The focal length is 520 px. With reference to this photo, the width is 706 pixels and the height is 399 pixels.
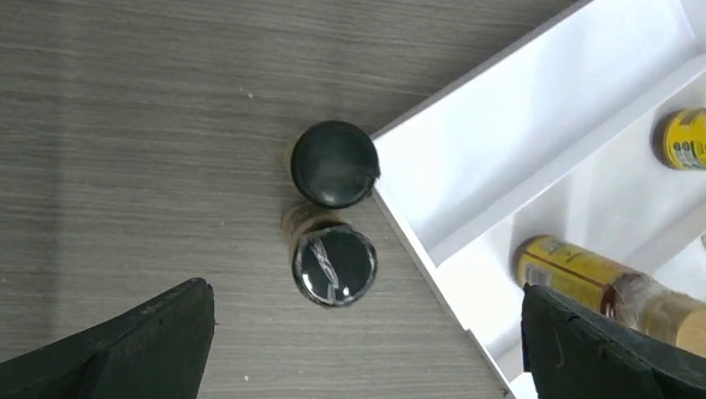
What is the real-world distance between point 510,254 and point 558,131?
0.093 metres

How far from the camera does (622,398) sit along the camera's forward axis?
0.085 m

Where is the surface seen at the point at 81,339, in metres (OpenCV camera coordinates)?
(-0.050, 0.026, 0.096)

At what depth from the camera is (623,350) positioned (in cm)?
8.7

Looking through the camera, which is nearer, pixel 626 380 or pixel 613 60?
pixel 626 380

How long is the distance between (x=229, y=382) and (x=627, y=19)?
374 mm

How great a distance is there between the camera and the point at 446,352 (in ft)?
1.217

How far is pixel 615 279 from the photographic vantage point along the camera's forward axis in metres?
0.269

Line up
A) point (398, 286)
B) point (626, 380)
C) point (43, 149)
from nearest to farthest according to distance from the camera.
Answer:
point (626, 380)
point (43, 149)
point (398, 286)

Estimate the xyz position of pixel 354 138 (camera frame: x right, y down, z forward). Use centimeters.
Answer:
(0.1, -2.8, 24.0)

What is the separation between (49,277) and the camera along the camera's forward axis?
32.3 centimetres

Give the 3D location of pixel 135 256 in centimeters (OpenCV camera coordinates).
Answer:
(-13.6, 3.6, 33.0)

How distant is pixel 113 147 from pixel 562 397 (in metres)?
0.293

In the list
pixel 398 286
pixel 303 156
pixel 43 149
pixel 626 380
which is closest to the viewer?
pixel 626 380

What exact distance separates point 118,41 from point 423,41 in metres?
0.188

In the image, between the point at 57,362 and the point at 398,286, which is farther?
the point at 398,286

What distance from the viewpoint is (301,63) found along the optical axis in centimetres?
33.4

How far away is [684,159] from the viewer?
349 millimetres

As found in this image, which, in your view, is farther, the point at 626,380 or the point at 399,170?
the point at 399,170

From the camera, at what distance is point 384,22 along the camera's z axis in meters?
0.339

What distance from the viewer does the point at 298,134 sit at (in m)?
0.338

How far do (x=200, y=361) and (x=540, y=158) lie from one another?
0.296 meters

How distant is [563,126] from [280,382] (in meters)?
0.267
